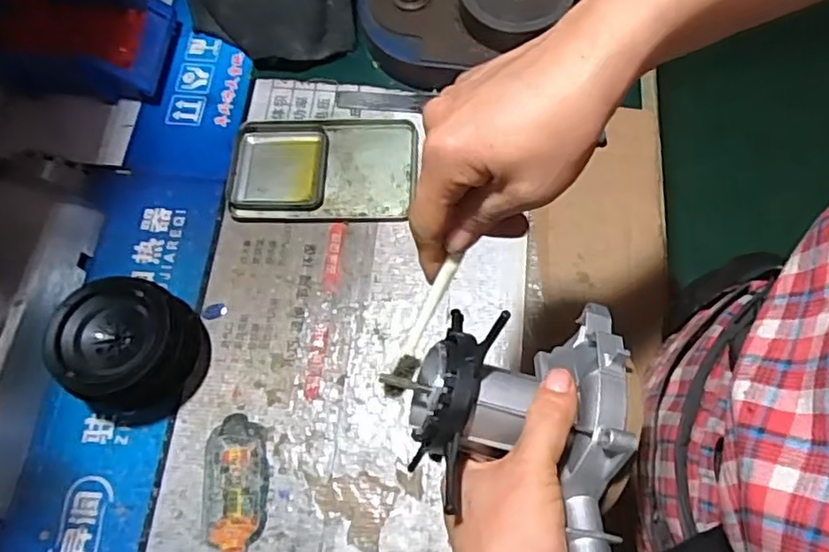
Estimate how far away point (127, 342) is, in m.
0.510
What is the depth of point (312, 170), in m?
0.648
